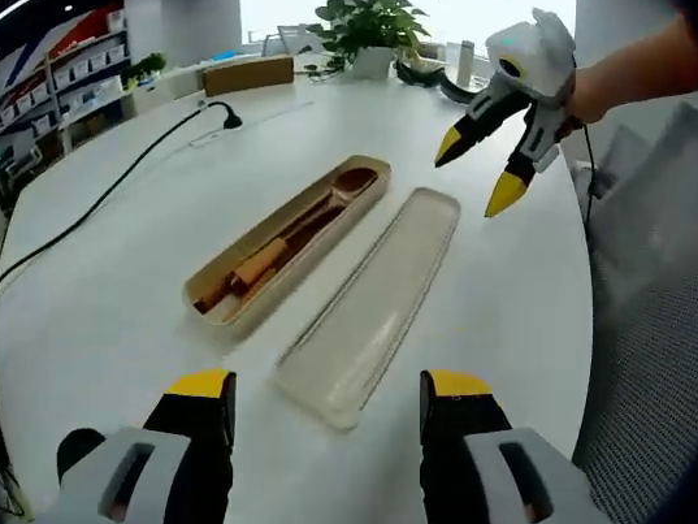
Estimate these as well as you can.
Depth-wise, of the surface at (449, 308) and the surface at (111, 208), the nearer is the surface at (449, 308).
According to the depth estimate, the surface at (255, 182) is 29.5 centimetres from the camera.
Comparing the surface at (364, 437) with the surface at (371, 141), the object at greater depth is the surface at (371, 141).
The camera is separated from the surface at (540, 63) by 13.2 centimetres.
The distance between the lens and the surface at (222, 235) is 23.3 centimetres.
